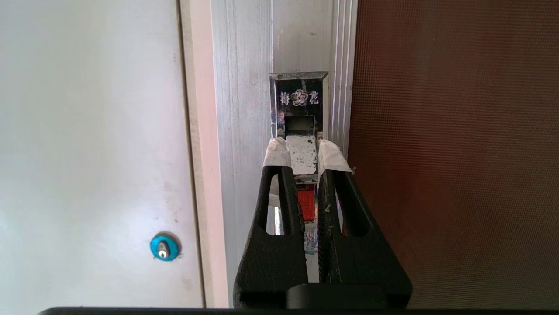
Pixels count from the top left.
1. How far do you reckon the point at (300, 127) is from the point at (295, 110)?
I'd say 0.9 centimeters.
2. Estimate the distance from the camera to the point at (300, 127).
The depth is 14.8 centimeters.
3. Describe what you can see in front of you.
Your black gripper fingers, with pale wrapping on their tips, are in front of a dark latch-like fitting on a silvery metal frame. A pale panel with a small metal knob on a blue base is on the left, and a dark reddish-brown mesh-like surface fills the right side.
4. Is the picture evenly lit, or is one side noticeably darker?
It isn't even: the left side is bright, while the right side is noticeably darker.
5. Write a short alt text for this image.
A black two-fingered gripper with pale-wrapped tips reaches toward a latch on a metal frame.
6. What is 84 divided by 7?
84 divided by 7 is 12.
7. Tell me the distance between the camera and the point at (295, 110).
Around 14.6 centimeters.
